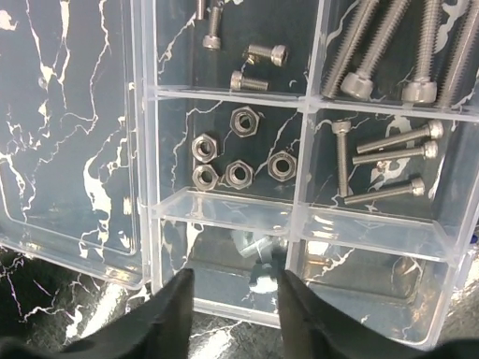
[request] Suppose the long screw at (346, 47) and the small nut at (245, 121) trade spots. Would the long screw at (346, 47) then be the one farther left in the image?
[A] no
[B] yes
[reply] B
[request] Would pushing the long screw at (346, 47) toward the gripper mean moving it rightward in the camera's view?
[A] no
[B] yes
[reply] A
